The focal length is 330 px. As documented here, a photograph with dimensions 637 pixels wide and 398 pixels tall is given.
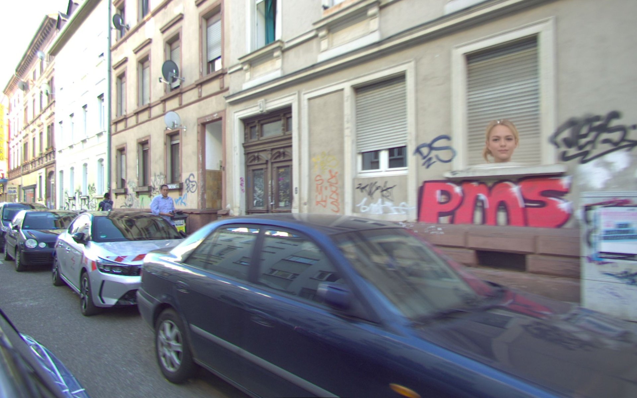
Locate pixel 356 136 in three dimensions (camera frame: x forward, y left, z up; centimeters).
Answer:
(673, -86, 121)

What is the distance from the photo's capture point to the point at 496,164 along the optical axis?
515cm

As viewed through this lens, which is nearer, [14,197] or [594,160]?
[594,160]

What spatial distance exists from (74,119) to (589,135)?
24844 mm

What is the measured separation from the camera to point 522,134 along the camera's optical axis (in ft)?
17.7

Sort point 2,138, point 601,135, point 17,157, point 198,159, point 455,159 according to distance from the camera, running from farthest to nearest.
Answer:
point 2,138, point 17,157, point 198,159, point 455,159, point 601,135

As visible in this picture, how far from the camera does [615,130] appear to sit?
407 cm

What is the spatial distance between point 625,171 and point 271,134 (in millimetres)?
8121

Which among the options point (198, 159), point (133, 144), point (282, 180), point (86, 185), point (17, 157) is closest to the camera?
point (282, 180)

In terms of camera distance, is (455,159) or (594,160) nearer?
(594,160)

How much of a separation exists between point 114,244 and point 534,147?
6.65 metres

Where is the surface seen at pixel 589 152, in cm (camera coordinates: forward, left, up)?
(424, -353, 57)

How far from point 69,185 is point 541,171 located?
973 inches

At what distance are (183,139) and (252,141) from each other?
3528 millimetres

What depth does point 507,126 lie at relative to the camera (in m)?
5.50

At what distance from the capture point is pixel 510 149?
550 centimetres

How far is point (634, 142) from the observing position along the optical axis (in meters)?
4.01

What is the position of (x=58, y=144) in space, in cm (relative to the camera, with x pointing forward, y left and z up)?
(2269, 1745, 358)

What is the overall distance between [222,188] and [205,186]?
656mm

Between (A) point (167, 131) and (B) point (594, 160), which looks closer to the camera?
(B) point (594, 160)

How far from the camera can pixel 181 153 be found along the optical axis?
444 inches

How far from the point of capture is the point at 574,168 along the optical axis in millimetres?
4335

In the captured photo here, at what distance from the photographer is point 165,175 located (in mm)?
12127
